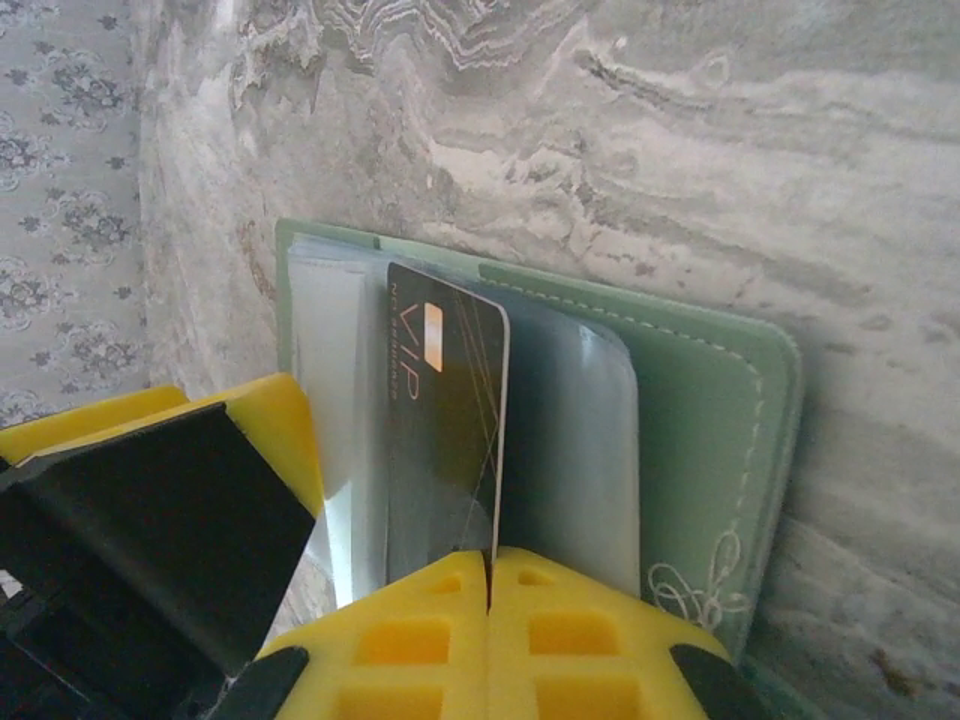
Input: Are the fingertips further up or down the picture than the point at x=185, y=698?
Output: Up.
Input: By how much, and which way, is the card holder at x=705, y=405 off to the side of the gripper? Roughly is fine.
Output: Right: 0.03 m.
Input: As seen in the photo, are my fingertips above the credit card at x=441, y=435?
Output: No.
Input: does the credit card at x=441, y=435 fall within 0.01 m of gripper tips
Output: No.
